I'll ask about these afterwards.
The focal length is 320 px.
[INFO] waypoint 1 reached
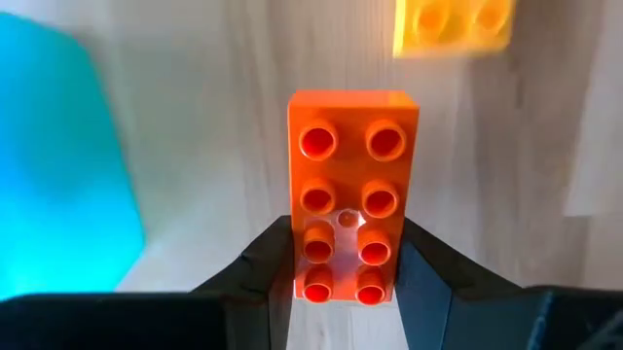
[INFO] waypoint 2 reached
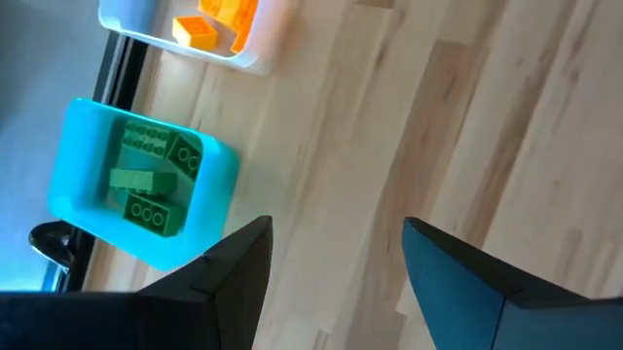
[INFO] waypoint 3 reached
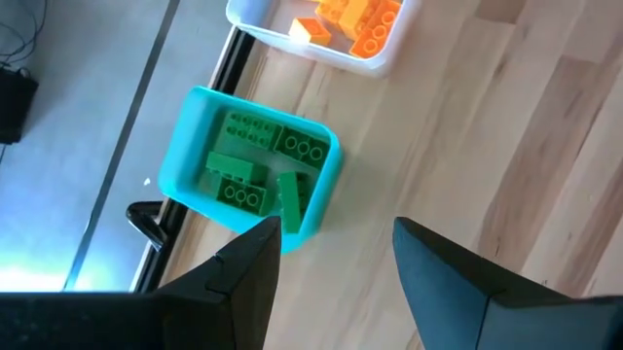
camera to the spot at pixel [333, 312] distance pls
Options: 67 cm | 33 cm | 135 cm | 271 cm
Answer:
33 cm
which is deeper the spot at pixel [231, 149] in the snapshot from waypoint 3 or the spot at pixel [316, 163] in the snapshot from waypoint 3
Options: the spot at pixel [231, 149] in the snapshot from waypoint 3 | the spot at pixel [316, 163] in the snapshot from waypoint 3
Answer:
the spot at pixel [231, 149] in the snapshot from waypoint 3
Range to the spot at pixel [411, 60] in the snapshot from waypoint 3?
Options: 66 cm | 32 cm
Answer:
32 cm
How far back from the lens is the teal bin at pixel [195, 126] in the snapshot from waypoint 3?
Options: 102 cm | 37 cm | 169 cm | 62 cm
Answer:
37 cm
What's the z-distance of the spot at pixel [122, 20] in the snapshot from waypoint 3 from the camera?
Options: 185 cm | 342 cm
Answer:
185 cm
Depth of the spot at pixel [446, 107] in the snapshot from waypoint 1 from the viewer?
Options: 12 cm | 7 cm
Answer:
12 cm
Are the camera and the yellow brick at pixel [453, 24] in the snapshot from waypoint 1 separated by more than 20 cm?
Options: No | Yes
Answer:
No
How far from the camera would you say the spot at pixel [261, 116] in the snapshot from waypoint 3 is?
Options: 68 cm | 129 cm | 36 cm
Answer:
36 cm
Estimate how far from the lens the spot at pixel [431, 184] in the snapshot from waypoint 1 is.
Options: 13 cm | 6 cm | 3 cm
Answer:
13 cm
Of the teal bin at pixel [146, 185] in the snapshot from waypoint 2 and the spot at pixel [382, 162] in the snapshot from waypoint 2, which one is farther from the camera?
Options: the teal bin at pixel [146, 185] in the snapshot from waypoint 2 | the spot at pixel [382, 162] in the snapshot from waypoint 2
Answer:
the teal bin at pixel [146, 185] in the snapshot from waypoint 2
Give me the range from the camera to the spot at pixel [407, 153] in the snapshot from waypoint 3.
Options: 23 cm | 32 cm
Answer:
32 cm
